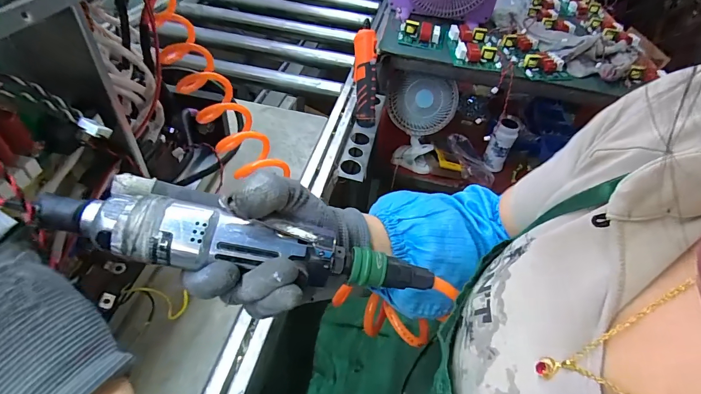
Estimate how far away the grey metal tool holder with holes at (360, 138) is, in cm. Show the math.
Edges: (377, 94), (356, 181)
True size across the line of sight: about 18.5 cm
Apparent size = sqrt((377 - 356)^2 + (181 - 94)^2) = 89 px
Focal length: about 360 px
Depth = focal length * true size / apparent size = 360 * 18.5 / 89 = 74.8 cm
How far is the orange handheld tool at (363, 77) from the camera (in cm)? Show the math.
Edges: (365, 27), (364, 127)
True size across the line of sight: about 21.0 cm
Apparent size = sqrt((365 - 364)^2 + (127 - 27)^2) = 100 px
Depth = focal length * true size / apparent size = 360 * 21.0 / 100 = 75.6 cm
